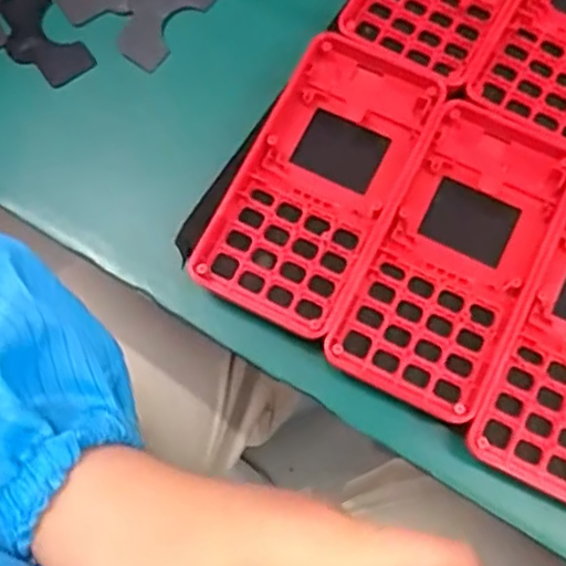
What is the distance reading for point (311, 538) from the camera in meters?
0.198

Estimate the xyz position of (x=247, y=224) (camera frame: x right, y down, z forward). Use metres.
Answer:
(-0.015, -0.024, 0.299)

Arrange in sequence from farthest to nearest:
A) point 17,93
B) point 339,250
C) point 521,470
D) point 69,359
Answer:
point 17,93 > point 339,250 > point 521,470 > point 69,359

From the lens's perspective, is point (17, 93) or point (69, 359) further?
point (17, 93)

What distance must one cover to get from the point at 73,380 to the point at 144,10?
194 millimetres

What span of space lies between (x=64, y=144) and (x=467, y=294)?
0.689 feet

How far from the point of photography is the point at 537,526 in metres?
0.285

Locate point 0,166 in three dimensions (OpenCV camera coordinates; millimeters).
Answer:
(-141, -58, 360)

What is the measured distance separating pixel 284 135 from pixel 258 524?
6.58 inches

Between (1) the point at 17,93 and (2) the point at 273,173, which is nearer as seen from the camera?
(2) the point at 273,173

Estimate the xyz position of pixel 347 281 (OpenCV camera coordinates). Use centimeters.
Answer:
(2.6, -0.1, 28.7)

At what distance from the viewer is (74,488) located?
0.212m

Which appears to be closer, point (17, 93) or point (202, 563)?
point (202, 563)

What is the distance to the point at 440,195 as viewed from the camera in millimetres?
304

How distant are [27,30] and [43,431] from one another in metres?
0.214

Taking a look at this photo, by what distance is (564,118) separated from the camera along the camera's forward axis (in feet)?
1.007

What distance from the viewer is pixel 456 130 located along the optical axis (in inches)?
12.00

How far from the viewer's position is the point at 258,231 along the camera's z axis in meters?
0.299

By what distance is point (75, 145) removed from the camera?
14.18 inches

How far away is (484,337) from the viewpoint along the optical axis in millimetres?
283

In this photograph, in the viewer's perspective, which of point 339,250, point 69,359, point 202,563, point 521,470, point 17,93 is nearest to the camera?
point 202,563

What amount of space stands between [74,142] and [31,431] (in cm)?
18.7

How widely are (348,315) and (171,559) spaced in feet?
0.403
